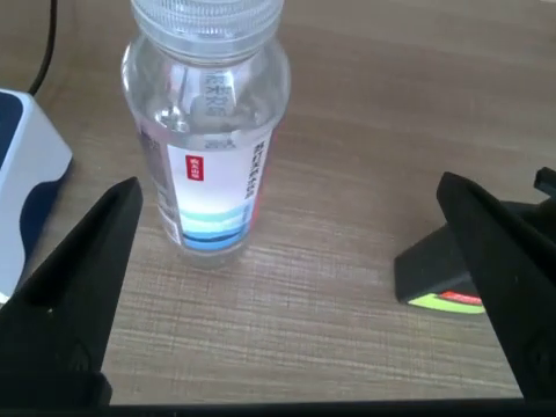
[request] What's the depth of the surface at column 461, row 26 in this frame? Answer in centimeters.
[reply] About 40.8 centimeters from the camera.
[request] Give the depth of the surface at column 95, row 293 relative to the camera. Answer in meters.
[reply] Estimated at 0.083 meters.
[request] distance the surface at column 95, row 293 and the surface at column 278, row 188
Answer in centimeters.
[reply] It comes to 21.1 centimeters.
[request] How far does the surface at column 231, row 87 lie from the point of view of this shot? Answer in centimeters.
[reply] It's roughly 10.7 centimeters from the lens.
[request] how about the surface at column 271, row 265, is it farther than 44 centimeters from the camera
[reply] No.
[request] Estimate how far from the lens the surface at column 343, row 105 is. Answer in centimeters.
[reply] Roughly 33.3 centimeters from the viewpoint.
